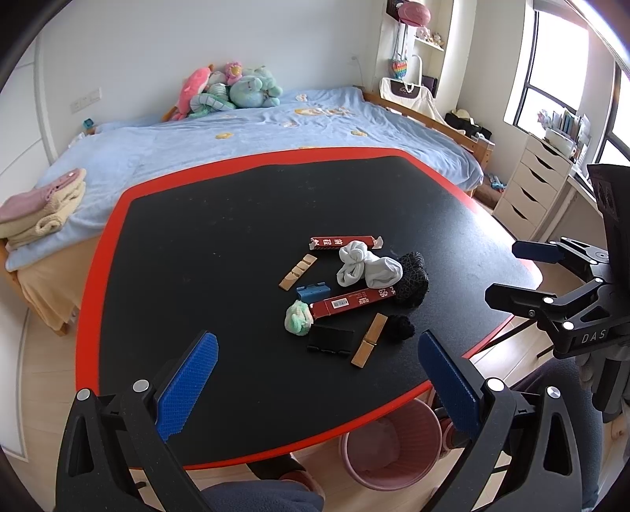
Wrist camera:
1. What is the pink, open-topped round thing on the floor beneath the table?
A waste bin.
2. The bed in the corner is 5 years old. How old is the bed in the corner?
The bed is 5 years old.
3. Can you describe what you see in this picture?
I see a bedroom with a black, red-edged table holding a group of small items such as clips, red-wrapped bars and bundled fabric, with two gripper arms in front and a bed behind.
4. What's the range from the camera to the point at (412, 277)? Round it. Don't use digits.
twenty-four centimetres
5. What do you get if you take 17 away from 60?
Taking 17 away from 60 leaves 43.
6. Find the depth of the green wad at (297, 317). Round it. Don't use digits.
twenty-two centimetres
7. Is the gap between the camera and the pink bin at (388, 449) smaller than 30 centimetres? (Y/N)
N
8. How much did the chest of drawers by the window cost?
I can't tell its price from the picture.
